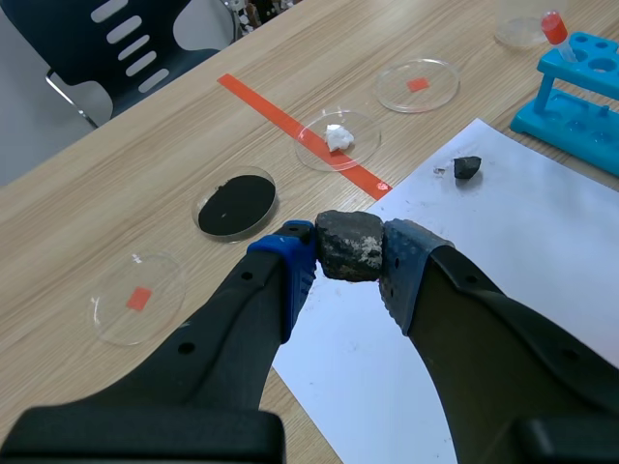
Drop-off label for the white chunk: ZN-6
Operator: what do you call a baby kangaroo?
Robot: A joey
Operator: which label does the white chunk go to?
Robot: The white chunk goes to ZN-6.
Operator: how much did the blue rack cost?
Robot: Can't tell from the photo
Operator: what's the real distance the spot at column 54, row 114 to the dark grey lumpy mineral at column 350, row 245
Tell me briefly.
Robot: 121.4 centimeters
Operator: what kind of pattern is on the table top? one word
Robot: Woodgrain
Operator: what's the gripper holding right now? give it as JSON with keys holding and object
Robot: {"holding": true, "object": "dark grey lump"}
